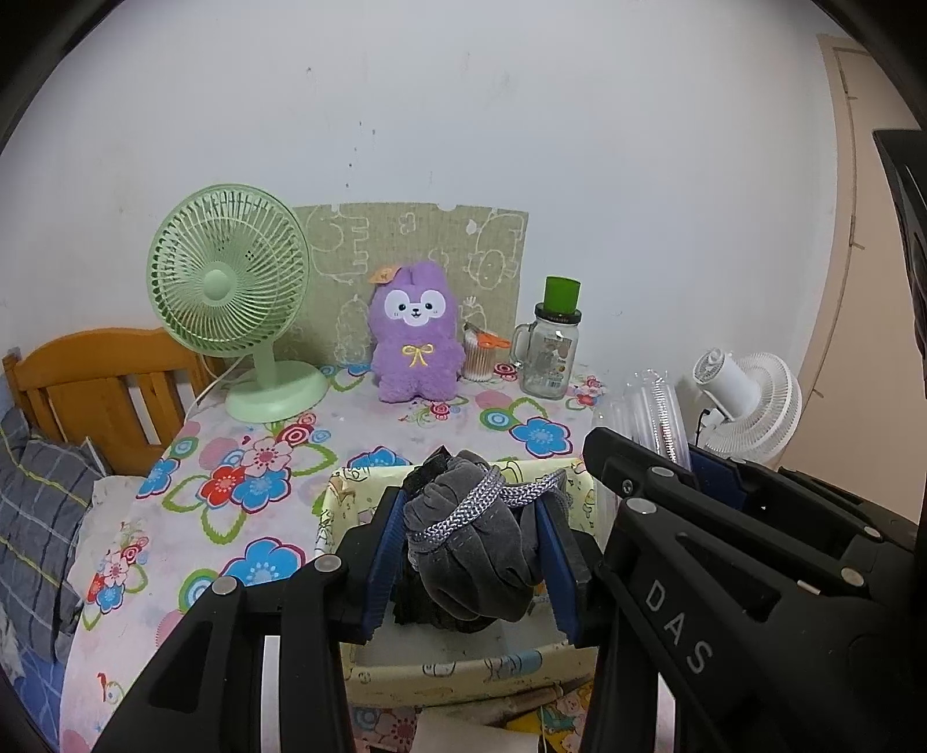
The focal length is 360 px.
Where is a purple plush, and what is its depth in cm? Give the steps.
Location: (413, 312)
Edges: (373, 334), (456, 329)
Apparent size = √((456 - 373)² + (334 - 329)²) = 83 px
True size ≈ 12.3 cm
Depth = focal length · true size / apparent size = 360 · 12.3 / 83 = 53.3 cm
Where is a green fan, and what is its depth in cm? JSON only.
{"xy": [230, 255], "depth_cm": 29.5}
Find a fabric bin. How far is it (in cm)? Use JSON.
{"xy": [493, 660], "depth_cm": 13.7}
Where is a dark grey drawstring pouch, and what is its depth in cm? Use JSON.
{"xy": [471, 534], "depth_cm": 10.3}
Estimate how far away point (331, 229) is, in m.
0.498
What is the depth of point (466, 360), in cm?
58.0
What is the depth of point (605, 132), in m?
0.468
